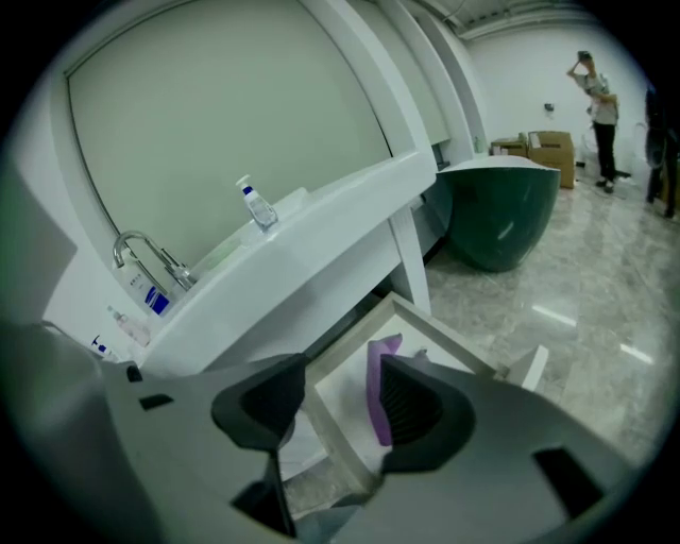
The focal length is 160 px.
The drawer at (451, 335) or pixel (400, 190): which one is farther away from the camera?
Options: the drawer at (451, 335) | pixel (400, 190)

the drawer at (451, 335)

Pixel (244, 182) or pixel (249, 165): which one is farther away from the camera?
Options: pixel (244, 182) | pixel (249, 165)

pixel (249, 165)

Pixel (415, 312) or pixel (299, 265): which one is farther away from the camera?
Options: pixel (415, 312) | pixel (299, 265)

pixel (415, 312)

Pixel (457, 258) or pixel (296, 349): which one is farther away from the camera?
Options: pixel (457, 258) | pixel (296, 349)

pixel (457, 258)

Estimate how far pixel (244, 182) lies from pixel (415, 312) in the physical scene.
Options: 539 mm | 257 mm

539 mm

